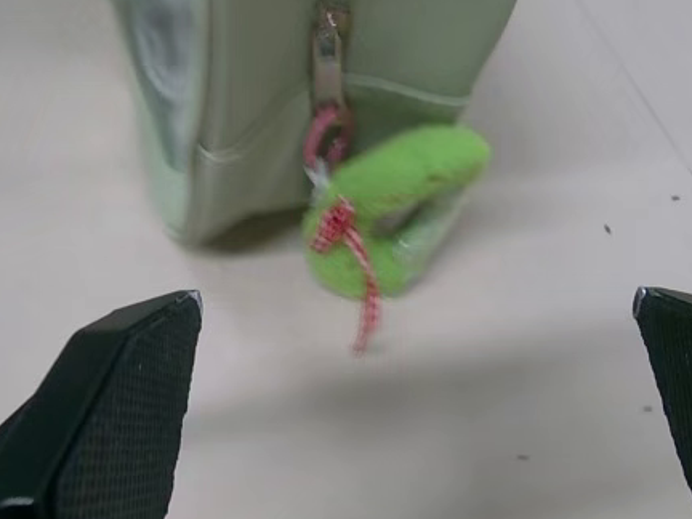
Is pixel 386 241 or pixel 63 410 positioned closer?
pixel 63 410

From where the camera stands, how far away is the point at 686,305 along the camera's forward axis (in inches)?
3.50

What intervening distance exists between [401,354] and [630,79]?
204 millimetres

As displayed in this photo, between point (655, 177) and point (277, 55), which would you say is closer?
point (277, 55)

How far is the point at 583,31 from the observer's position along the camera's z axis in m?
0.329

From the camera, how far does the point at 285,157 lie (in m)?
0.197

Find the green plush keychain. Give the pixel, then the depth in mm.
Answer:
[390,226], 212 mm

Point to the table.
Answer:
(577, 390)

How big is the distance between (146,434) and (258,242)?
161 millimetres

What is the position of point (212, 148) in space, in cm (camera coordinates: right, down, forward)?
(-3.8, -3.2, 18.0)

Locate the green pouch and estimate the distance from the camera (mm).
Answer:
(319, 23), 164 mm

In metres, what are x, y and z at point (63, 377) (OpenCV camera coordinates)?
(-0.032, 0.013, 0.071)

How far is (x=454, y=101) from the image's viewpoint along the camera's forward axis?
0.190 metres

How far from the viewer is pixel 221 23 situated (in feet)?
0.490

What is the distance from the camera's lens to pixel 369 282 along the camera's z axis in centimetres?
22.5

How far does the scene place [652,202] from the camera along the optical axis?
29.0 cm

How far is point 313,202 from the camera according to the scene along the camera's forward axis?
0.210 meters

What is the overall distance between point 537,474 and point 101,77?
220 mm

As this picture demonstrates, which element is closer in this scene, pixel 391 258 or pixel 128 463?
pixel 128 463

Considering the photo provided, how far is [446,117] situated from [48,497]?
6.33 inches
